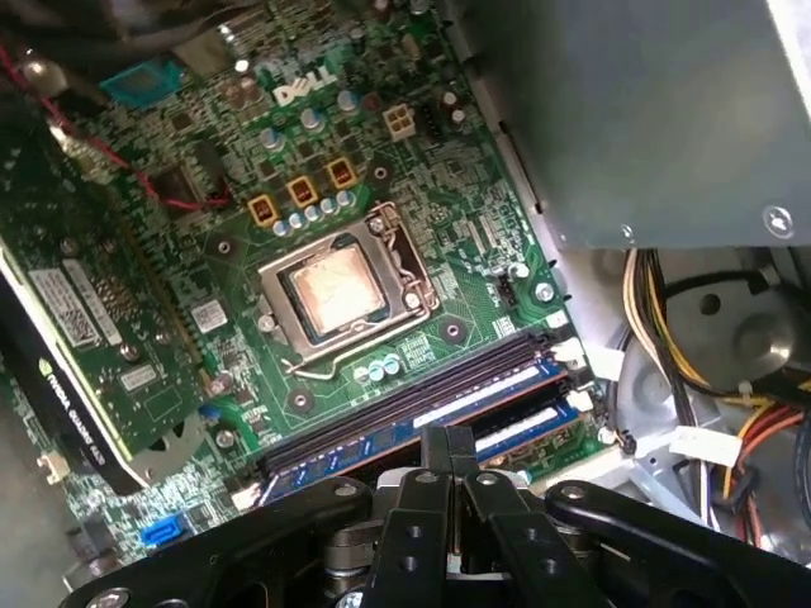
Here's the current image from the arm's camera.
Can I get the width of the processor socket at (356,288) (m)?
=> approximately 0.068 m
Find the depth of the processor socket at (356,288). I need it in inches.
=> approximately 8.4 in
